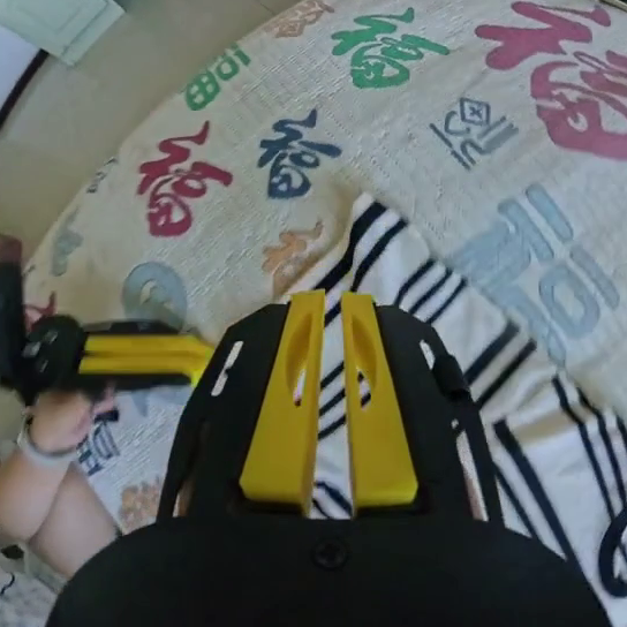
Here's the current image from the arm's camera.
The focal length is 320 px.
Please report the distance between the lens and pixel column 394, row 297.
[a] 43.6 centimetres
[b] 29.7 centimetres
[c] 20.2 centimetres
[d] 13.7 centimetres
c
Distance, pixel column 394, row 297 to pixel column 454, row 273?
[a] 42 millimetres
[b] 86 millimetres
a
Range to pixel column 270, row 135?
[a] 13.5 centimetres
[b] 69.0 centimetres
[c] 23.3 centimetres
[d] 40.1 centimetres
c
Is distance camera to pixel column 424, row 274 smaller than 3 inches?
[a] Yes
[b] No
b
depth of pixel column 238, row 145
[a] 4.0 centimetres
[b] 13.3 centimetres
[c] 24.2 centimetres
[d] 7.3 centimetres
c
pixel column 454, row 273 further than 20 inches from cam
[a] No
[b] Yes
a
